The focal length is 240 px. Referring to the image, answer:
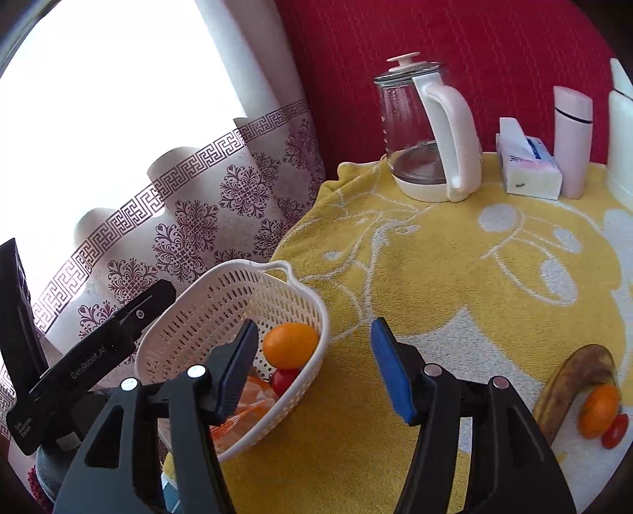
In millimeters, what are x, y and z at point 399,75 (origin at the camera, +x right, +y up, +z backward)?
(102, 223, -218)

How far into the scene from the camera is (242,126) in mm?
568

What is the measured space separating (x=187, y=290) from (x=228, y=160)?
1.222ft

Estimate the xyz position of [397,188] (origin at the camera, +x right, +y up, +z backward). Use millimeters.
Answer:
(136, 118, -371)

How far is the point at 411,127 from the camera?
270 mm

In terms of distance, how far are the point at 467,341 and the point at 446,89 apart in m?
0.244

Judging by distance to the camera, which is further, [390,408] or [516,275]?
[516,275]

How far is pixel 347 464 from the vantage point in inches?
5.09

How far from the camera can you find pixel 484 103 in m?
0.440

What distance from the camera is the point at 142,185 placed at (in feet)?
1.067

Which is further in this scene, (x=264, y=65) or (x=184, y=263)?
(x=264, y=65)

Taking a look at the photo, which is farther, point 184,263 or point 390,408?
point 184,263

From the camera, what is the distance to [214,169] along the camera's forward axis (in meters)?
0.499

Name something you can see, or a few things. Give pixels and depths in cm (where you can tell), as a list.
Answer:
- free orange (290, 343): 17.5 cm
- pink flask (571, 138)
- tissue box (526, 165)
- browned banana (573, 379)
- glass kettle (427, 131)
- white thermos (621, 131)

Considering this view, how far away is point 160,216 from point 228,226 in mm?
230

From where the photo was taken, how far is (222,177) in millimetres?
512

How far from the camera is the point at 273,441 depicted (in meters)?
0.157

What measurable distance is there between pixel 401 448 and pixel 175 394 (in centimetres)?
15.3
